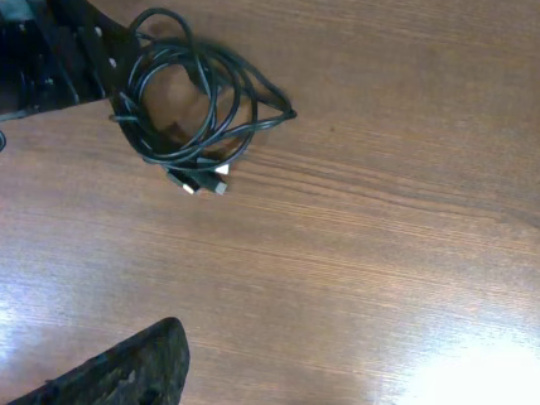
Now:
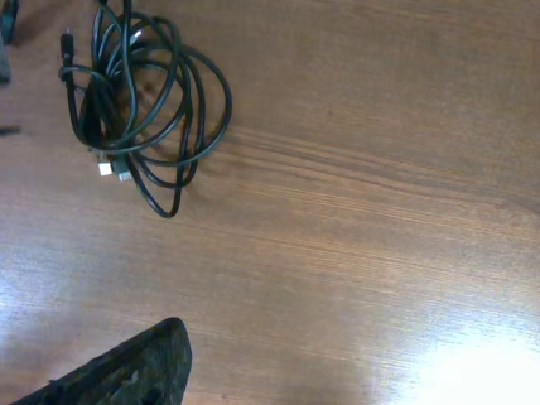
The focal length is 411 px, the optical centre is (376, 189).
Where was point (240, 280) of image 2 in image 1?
[242, 294]
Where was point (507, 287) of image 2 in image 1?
[508, 300]
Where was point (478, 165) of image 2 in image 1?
[478, 180]
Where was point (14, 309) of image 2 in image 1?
[18, 324]
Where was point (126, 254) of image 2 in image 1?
[130, 268]
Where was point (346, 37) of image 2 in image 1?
[347, 55]
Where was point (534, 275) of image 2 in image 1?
[534, 289]
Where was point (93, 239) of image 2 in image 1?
[98, 253]
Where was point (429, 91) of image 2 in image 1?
[429, 107]
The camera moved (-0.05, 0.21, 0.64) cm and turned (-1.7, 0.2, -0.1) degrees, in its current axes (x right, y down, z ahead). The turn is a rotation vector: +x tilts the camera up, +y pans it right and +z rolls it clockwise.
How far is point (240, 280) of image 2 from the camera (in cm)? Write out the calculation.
Same point in image 1: (242, 294)
Lens distortion: small
Without the rotation = (242, 294) rotated by (1.7, -0.2, 0.1) degrees = (241, 281)
Disparity in x = 241 - 240 = 1 px, too small to triangulate
Estimated depth ≈ 40.7 cm
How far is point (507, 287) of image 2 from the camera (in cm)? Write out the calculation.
Same point in image 1: (508, 300)
Lens distortion: small
Without the rotation = (508, 300) rotated by (1.7, -0.2, 0.1) degrees = (505, 287)
Disparity in x = 505 - 507 = -2 px, too small to triangulate
Estimated depth ≈ 42.3 cm
